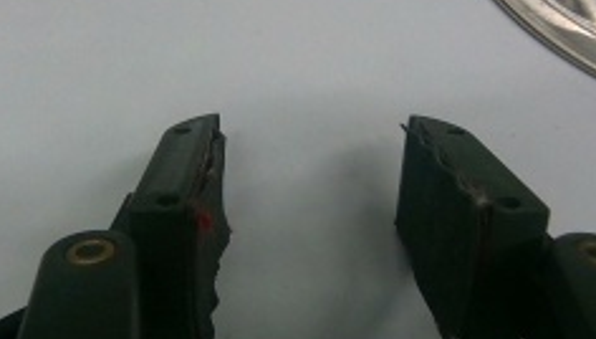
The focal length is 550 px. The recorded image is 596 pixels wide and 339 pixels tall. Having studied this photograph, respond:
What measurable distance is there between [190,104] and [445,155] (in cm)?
6.3

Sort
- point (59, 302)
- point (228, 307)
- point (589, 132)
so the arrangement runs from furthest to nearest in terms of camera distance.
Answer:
point (589, 132) > point (228, 307) > point (59, 302)

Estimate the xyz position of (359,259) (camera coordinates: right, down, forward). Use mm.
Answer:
(12, 17, 109)

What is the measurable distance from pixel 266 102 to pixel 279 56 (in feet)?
0.044

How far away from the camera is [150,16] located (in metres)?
0.136

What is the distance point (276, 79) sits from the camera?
0.128 meters

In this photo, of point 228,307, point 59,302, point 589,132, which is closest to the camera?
point 59,302

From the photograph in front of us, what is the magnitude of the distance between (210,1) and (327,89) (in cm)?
4.0

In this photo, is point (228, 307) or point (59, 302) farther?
point (228, 307)

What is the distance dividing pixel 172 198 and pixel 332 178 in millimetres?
53

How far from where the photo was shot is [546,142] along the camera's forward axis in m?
0.124

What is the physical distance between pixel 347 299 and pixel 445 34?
7.1 cm

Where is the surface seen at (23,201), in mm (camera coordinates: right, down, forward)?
(-57, 7, 111)

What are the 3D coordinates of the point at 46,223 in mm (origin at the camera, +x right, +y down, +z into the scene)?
(-51, 11, 109)

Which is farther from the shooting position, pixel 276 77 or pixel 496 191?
pixel 276 77

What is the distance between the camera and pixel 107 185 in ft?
0.372

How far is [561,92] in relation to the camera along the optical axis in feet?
0.427

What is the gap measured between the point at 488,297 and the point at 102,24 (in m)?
0.110

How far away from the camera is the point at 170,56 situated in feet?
0.426

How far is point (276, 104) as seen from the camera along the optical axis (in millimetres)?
125

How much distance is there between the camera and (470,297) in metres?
0.072

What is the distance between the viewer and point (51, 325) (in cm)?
5.2

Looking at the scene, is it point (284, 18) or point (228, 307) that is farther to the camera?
point (284, 18)
